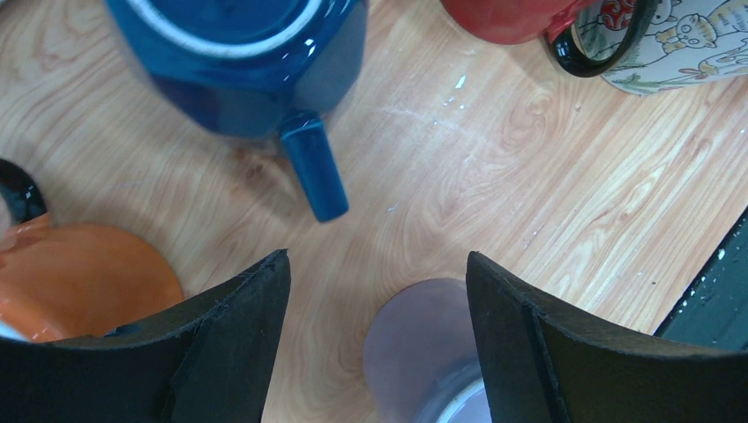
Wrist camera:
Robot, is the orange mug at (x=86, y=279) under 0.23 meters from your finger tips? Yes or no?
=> Yes
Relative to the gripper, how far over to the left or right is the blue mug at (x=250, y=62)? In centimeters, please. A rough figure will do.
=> 3 centimeters to the left
